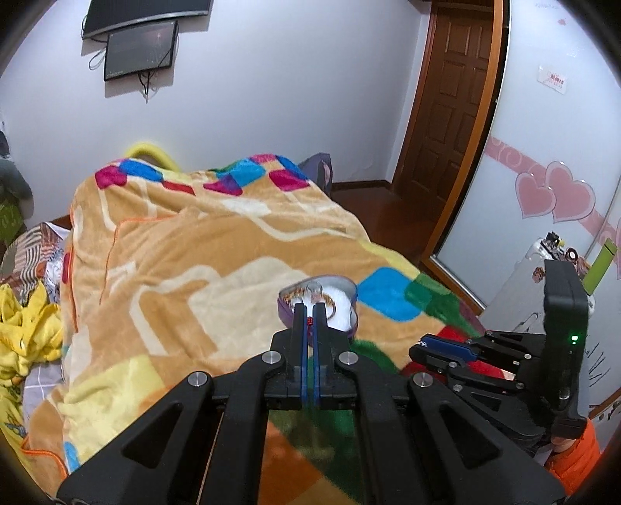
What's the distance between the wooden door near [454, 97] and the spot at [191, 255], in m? ~1.990m
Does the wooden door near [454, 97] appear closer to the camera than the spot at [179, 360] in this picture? No.
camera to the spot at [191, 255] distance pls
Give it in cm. Looks like 31.9cm.
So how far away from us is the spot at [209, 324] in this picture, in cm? It's 25.5cm away.
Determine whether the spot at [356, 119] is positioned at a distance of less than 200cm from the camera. Yes.
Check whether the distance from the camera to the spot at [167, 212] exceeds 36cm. Yes.
